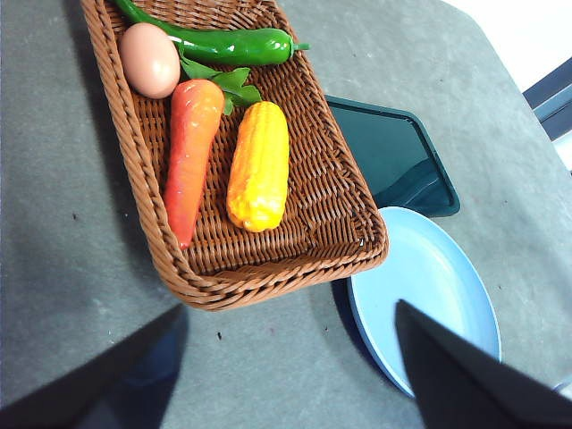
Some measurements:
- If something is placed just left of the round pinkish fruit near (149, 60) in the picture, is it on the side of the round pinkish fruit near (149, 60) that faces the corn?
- No.
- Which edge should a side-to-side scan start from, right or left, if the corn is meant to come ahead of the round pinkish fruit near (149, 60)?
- Right.
